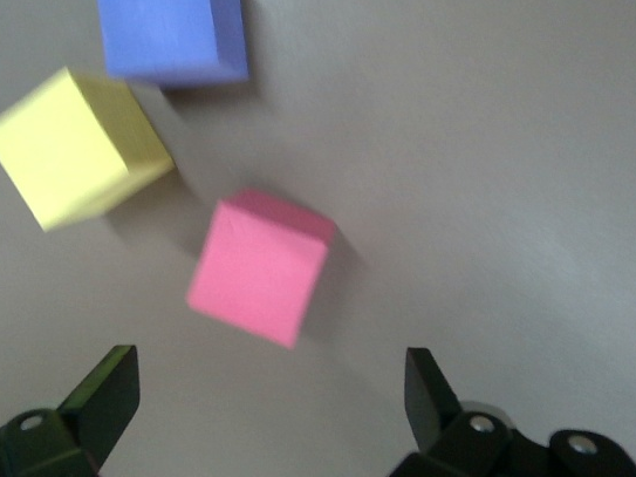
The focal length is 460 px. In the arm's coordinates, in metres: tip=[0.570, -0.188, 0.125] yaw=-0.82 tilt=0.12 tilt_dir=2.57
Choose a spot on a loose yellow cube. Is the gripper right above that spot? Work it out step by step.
Loose yellow cube: at (75, 147)
Where the gripper would land: (296, 304)
Error right in the image ≈ -0.115 m
Error up in the image ≈ 0.084 m
Image right, in the arm's axes = (cos(yaw), sin(yaw)) = (cos(-0.82), sin(-0.82)) = (0.682, -0.731)
Image up, in the arm's axes = (-sin(yaw), cos(yaw)) = (0.731, 0.682)
Move = error right × image right + error up × image up = -0.115 × (0.682, -0.731) + 0.084 × (0.731, 0.682) = (-0.017, 0.141) m
Target = tip + move = (0.570, -0.188) + (-0.017, 0.141) = (0.553, -0.047) m
Distance to move = √((-0.017)² + 0.141²) = 0.142 m
Lined up (within 0.02 m)? 0.142 ≥ 0.02, so no
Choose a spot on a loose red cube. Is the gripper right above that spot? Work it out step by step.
Loose red cube: at (262, 267)
Where the gripper would land: (296, 304)
Error right in the image ≈ -0.017 m
Error up in the image ≈ 0.020 m
Image right, in the arm's axes = (cos(yaw), sin(yaw)) = (cos(-0.82), sin(-0.82)) = (0.682, -0.731)
Image up, in the arm's axes = (-sin(yaw), cos(yaw)) = (0.731, 0.682)
Move = error right × image right + error up × image up = -0.017 × (0.682, -0.731) + 0.020 × (0.731, 0.682) = (0.003, 0.026) m
Target = tip + move = (0.570, -0.188) + (0.003, 0.026) = (0.573, -0.162) m
Distance to move = √(0.003² + 0.026²) = 0.026 m
Lined up (within 0.02 m)? 0.026 ≥ 0.02, so no
